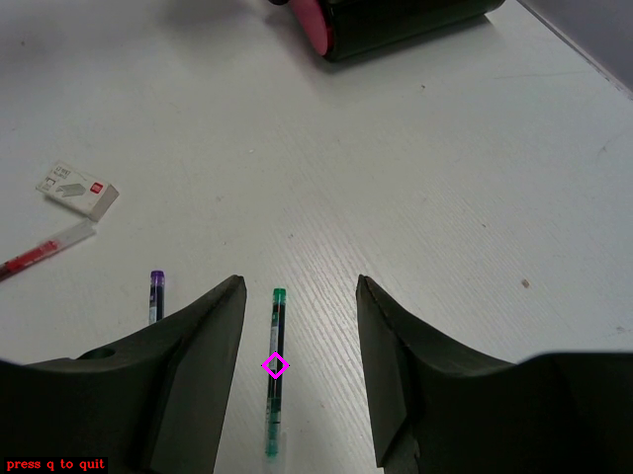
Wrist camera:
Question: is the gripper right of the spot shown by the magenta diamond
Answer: yes

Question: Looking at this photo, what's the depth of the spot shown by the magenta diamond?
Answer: 273 mm

